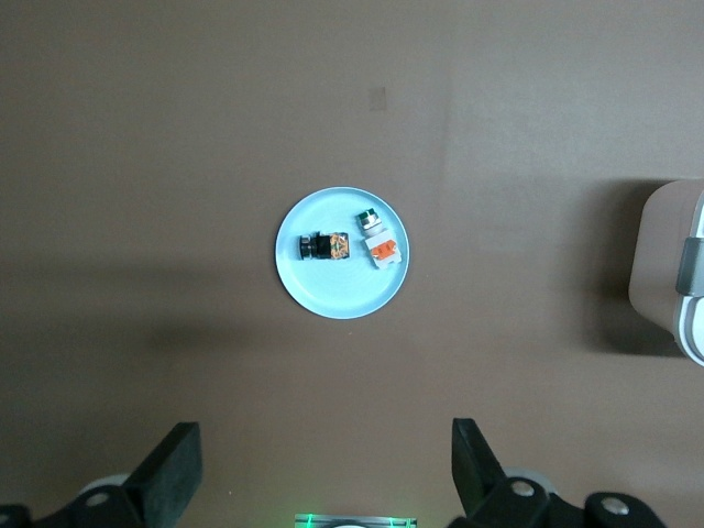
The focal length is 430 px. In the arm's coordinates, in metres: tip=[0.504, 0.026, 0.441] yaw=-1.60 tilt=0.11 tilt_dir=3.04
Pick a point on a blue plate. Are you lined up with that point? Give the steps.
Blue plate: at (348, 288)
Spot straight below the gripper: (351, 252)
Offset right in the image ≈ -0.004 m
Offset up in the image ≈ -0.052 m
Image right, in the arm's axes = (cos(yaw), sin(yaw)) = (cos(-1.60), sin(-1.60)) = (-0.029, -1.000)
Image up, in the arm's axes = (-sin(yaw), cos(yaw)) = (1.000, -0.029)
Move = offset right * image right + offset up * image up = -0.004 * (-0.029, -1.000) + (-0.052) * (1.000, -0.029) = (-0.052, 0.006) m
New position = tip + move = (0.504, 0.026) + (-0.052, 0.006) = (0.452, 0.032) m
Distance to move = sqrt((-0.052)^2 + 0.006^2) = 0.052 m
Lined up (within 0.02 m)? 0.052 >= 0.02, so no
